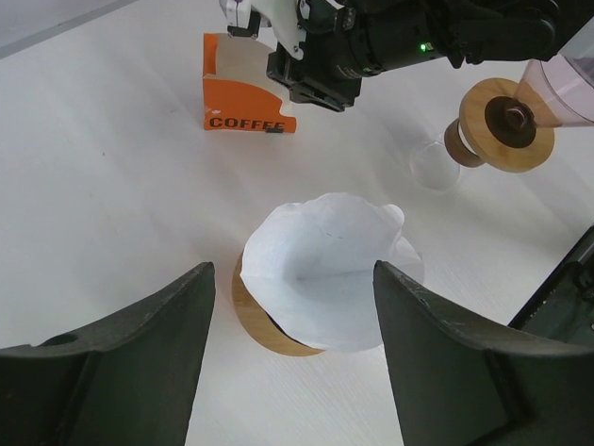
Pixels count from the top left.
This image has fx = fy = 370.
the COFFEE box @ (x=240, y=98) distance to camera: 43 cm
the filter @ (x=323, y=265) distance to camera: 28 cm
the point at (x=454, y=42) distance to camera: 25 cm
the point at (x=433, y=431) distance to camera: 9 cm
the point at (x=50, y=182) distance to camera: 44 cm
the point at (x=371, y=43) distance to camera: 28 cm
